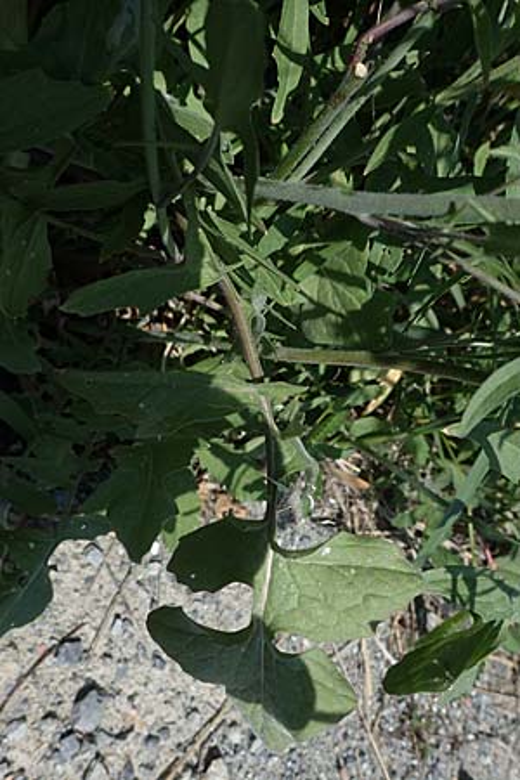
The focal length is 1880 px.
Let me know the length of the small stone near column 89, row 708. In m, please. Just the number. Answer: 0.018
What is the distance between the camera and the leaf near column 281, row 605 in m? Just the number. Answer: 0.532
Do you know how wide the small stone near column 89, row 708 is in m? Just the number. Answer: 0.010
